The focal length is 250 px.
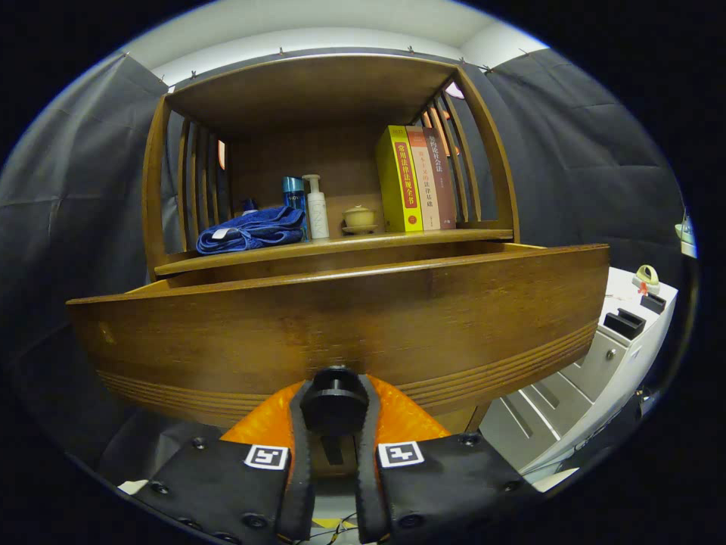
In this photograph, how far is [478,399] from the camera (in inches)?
6.23

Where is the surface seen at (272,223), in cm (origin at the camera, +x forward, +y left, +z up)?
(41.8, 16.1, 10.3)

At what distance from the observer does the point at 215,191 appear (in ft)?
1.677

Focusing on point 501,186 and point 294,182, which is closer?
point 501,186

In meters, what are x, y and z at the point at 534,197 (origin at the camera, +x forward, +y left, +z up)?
(1.026, -0.925, 0.463)

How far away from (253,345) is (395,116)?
0.747 m

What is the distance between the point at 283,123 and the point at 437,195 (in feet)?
1.554

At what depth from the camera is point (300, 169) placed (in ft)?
2.076

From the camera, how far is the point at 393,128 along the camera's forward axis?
1.564ft

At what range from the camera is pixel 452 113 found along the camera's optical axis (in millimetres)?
401

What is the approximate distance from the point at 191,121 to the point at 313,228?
465 millimetres

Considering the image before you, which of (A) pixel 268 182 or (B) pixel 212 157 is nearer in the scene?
(B) pixel 212 157

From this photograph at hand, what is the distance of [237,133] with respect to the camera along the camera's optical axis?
537 mm

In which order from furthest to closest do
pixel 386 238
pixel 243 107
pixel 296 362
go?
pixel 243 107, pixel 386 238, pixel 296 362

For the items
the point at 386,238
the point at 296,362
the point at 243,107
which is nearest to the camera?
the point at 296,362

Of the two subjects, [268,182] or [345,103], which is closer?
[345,103]

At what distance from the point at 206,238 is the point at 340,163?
0.439 metres

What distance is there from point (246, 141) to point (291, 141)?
0.471 feet

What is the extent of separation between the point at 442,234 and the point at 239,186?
0.594m

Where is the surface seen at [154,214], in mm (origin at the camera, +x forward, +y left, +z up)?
(286, 333, 115)

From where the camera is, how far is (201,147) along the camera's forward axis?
17.04 inches

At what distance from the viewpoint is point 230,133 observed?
1.711ft

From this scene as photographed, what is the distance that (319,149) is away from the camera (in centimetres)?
62.9
